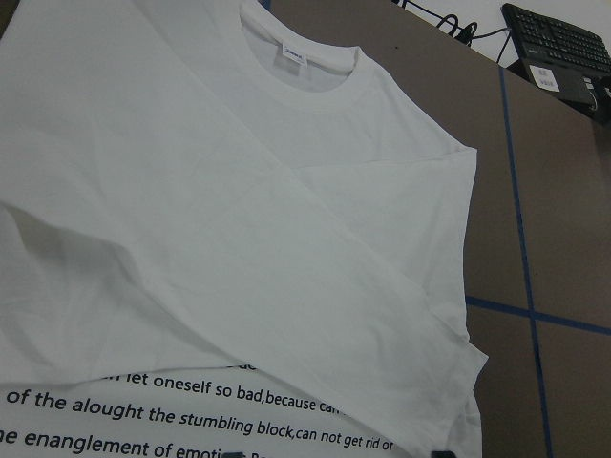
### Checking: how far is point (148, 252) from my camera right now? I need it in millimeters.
338

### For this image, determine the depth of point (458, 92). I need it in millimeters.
628

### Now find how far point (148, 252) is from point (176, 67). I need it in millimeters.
176

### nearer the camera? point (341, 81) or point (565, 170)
point (341, 81)

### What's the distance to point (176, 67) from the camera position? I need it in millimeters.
401

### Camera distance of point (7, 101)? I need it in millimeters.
320

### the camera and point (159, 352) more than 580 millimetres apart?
nope

